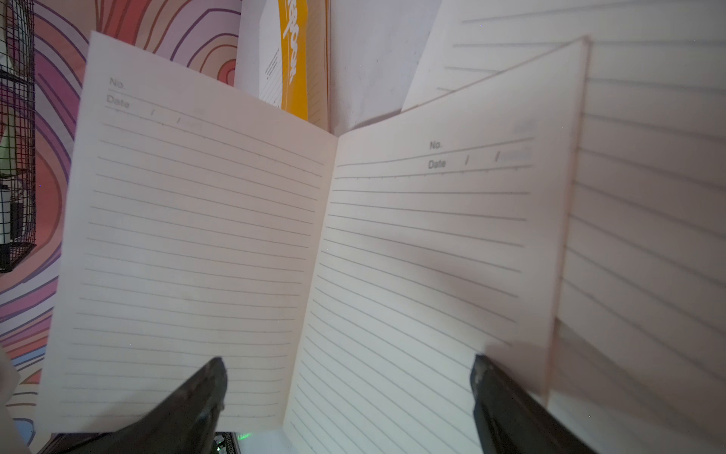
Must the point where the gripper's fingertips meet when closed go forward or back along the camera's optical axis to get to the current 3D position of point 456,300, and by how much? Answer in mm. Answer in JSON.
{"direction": "forward", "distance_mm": 18}

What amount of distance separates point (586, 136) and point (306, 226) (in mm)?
163

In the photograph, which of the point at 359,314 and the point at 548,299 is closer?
the point at 548,299

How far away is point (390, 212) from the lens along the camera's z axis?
0.478 ft

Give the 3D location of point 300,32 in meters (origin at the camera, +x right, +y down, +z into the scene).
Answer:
(-0.048, -0.167, 0.233)

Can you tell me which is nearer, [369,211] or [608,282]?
[608,282]

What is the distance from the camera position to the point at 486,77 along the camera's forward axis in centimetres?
10.8

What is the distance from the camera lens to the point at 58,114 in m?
0.429

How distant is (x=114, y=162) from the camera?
14.6 cm

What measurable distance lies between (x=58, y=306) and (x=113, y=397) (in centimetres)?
6.1

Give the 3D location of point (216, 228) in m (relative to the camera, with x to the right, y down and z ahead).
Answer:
(-0.091, 0.001, 0.170)

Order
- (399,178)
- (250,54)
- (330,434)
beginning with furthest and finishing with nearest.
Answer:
1. (250,54)
2. (330,434)
3. (399,178)

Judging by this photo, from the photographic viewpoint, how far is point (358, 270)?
6.47 inches

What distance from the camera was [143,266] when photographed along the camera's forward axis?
0.512 ft

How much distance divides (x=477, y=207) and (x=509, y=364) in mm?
58

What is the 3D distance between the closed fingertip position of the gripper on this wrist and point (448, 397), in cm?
5.2

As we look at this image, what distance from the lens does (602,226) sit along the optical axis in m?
0.078

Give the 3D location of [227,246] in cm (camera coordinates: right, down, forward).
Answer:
(-8.5, 1.3, 17.4)

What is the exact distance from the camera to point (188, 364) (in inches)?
6.70

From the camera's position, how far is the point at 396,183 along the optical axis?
144 millimetres

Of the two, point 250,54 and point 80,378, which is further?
point 250,54

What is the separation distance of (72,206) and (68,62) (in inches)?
19.44

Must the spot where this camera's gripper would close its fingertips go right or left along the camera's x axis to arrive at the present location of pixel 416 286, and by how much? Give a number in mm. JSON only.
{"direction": "right", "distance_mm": 32}

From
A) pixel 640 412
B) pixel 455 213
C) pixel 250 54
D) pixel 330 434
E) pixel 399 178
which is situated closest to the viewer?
pixel 640 412

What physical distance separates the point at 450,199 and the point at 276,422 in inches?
8.51

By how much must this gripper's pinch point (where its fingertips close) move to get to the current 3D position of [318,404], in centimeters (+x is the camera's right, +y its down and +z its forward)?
(-2.6, 7.5, 9.8)

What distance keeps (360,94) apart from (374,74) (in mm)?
17
